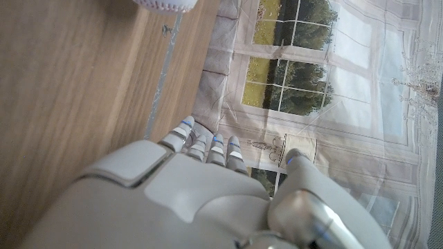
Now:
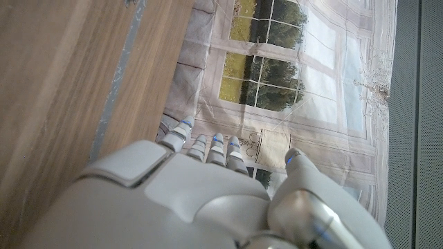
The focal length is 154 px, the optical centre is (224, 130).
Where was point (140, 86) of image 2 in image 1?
[173, 100]
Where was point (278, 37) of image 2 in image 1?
[304, 38]
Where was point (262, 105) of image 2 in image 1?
[286, 109]
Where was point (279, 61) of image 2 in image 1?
[306, 63]
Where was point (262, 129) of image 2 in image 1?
[286, 134]
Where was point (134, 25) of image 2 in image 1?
[169, 49]
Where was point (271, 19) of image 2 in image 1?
[297, 20]
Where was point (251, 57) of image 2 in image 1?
[275, 60]
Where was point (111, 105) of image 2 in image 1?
[151, 122]
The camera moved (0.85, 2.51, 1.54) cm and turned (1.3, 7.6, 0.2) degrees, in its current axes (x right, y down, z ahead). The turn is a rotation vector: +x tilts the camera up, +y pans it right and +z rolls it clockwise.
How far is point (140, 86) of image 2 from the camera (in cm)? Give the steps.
Match in image 1: (173, 100)
Lens distortion: small
With the camera's turn undone = (173, 100) rotated by (-1.3, -7.6, -0.2) degrees = (149, 102)
Disparity in y = 102 - 86 = 16 px
Pixels from centre = 102 - 130 = -28 px
Depth = (focal length * move down - pixels from centre * move ahead) / disparity = (154 * 2.51 - (-28) * 1.54) / 16 = (386.54 - (-43.12)) / 16 = 429.66 / 16 = 26.9 cm
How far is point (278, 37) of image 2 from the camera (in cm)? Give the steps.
Match in image 1: (304, 38)
Lens distortion: small, but non-square pixels can throw off triangulation
Depth by eye ≈ 49.9 cm
